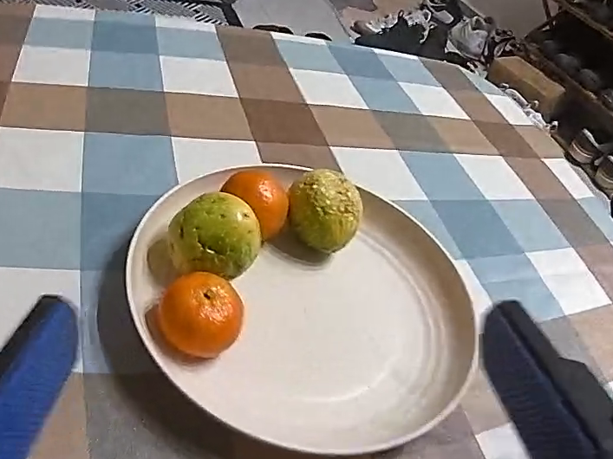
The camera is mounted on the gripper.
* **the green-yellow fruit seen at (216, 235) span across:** 5.7 cm
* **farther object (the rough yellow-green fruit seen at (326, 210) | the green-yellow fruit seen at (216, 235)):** the rough yellow-green fruit
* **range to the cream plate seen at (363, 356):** 31.6 cm
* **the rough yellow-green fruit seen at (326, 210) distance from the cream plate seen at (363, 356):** 9.9 cm
